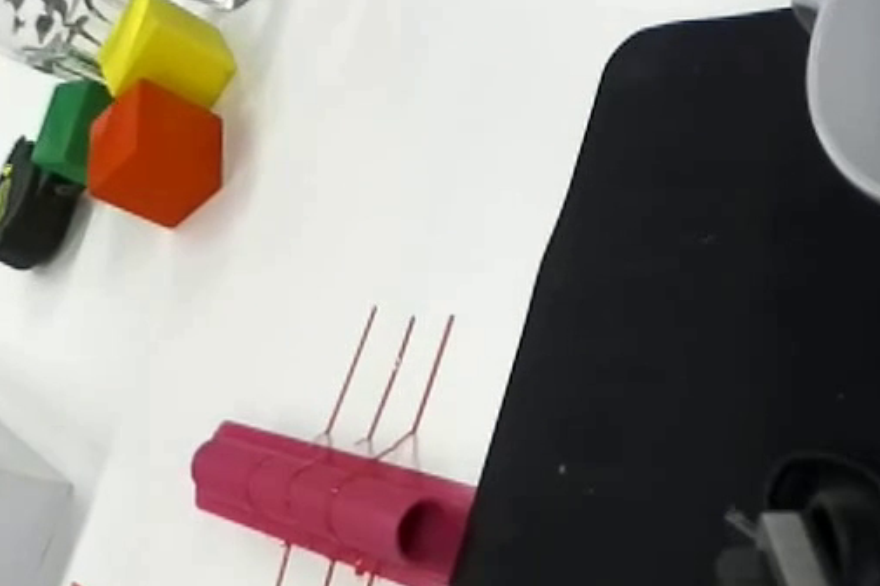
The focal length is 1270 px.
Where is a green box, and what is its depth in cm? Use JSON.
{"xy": [77, 98], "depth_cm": 70.7}
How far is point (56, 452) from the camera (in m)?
0.709
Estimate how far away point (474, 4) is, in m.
0.558
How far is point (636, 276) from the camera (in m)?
0.441
